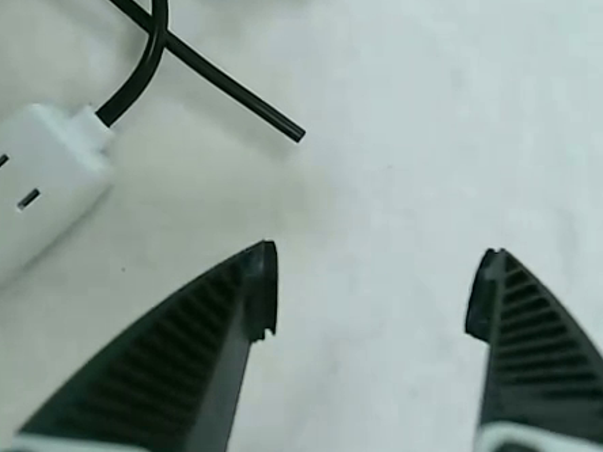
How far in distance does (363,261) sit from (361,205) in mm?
16

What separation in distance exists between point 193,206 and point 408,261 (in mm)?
65

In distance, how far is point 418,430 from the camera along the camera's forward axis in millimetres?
178

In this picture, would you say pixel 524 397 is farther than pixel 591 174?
No

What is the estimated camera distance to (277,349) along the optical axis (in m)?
0.179

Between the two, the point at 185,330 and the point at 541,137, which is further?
the point at 541,137

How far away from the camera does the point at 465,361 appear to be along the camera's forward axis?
178 millimetres

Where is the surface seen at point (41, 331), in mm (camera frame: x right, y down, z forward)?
(-74, 30, 181)

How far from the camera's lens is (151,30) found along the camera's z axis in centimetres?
17.6

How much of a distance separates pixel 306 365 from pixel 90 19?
12.0 cm

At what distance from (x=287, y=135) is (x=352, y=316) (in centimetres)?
5.6

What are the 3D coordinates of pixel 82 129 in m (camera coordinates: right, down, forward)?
(-0.062, -0.027, 0.175)

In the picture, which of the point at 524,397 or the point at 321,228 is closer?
the point at 524,397

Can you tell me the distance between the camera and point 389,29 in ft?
0.588

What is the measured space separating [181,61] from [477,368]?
0.124 meters

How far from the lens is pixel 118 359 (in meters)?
0.097

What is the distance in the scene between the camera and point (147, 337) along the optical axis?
10.2cm

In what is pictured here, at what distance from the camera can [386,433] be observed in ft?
0.586

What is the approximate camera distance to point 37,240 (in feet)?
0.574

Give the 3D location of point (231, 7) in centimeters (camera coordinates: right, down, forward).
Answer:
(-2.1, -6.5, 18.0)

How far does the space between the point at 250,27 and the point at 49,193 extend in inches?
2.93
